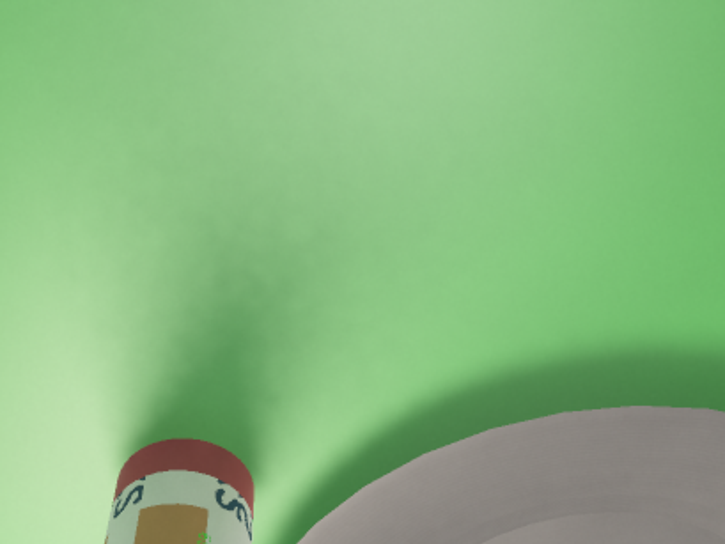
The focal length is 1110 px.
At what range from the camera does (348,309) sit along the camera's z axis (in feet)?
1.067

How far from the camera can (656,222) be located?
314 mm

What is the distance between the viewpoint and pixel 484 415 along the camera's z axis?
0.349 meters

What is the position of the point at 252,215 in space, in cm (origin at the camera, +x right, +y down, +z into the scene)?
(-3.0, -1.6, 30.7)

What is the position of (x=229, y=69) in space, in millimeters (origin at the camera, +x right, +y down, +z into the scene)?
(-34, -51, 285)

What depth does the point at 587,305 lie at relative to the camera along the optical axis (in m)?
0.328

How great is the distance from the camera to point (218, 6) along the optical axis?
0.905 ft

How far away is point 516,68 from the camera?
0.944ft

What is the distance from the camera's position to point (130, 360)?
0.332 m

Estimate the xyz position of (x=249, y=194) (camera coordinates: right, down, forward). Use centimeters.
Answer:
(-3.1, -2.1, 30.4)

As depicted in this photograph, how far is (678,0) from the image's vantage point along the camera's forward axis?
0.280m

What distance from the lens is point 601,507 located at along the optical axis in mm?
365
